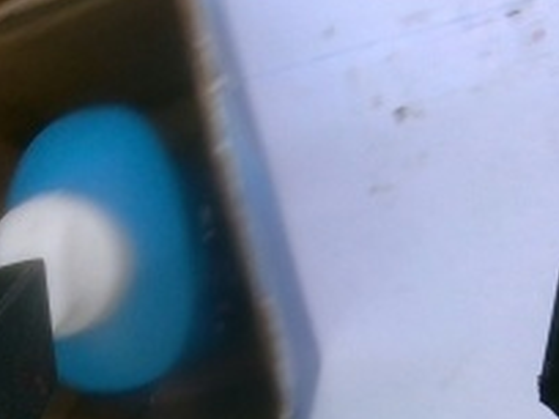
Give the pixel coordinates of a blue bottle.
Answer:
(113, 250)

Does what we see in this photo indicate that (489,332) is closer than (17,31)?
No

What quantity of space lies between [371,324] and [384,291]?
19mm

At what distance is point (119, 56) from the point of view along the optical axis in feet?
0.74

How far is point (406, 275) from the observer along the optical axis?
316mm

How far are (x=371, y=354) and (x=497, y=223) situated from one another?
0.09 m

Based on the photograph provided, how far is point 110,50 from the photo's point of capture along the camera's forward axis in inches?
8.62

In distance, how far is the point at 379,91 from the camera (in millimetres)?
323

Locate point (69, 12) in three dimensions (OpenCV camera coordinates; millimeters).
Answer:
(-65, -61, 183)

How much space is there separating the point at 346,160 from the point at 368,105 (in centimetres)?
3.1

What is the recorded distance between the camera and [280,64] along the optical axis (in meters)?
0.33

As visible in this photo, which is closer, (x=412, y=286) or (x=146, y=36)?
(x=146, y=36)

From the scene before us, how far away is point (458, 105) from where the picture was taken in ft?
1.05

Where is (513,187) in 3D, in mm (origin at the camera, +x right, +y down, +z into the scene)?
(120, -11, 316)

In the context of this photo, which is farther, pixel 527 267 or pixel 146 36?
pixel 527 267

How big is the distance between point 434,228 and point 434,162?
3.4 cm

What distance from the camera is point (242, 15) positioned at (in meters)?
0.33

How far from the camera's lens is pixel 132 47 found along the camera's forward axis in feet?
0.72
